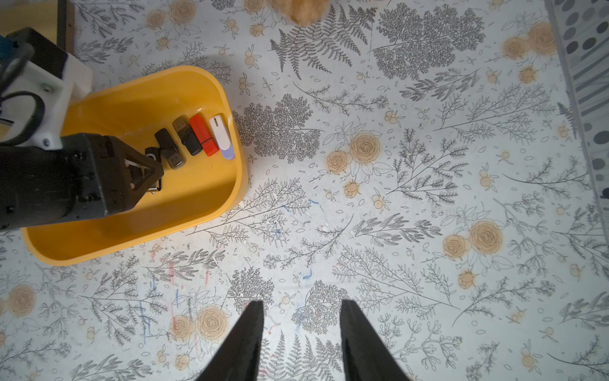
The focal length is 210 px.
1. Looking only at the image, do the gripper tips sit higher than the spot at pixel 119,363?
yes
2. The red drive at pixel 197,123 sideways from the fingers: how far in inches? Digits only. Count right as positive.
-5.6
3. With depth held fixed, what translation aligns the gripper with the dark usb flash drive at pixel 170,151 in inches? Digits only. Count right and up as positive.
(-7.0, +0.1)
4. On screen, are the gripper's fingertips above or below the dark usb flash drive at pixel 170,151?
below
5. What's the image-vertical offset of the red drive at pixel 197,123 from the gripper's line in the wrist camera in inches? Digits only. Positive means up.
+1.3
